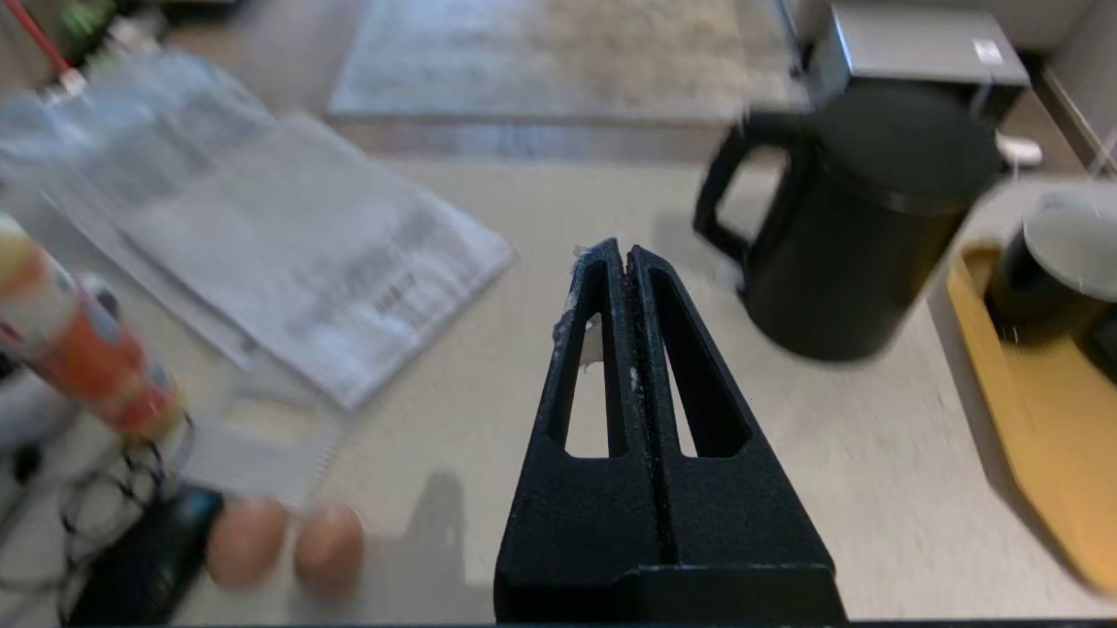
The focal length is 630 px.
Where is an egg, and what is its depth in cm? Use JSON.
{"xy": [251, 524], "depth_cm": 41.2}
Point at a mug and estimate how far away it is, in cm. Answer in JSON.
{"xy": [1058, 291], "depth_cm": 46.3}
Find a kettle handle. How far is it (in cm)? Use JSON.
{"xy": [773, 129], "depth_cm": 42.6}
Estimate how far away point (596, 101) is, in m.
2.059
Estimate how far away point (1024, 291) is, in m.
0.484
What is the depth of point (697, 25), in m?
2.298
